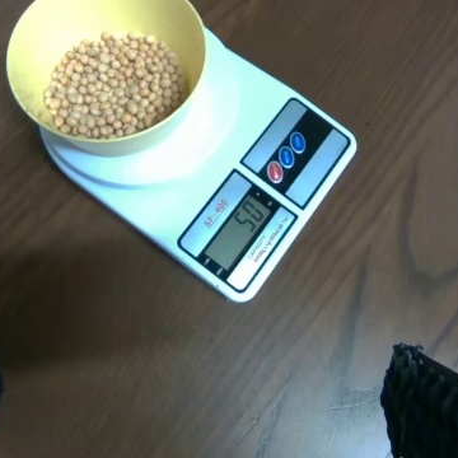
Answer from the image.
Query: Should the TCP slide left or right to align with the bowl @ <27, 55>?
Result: left
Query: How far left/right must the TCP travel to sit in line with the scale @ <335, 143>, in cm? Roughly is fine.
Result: right by 10
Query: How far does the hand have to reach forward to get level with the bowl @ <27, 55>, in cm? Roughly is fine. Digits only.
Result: 21
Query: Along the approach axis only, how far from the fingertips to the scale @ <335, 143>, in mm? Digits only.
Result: 225
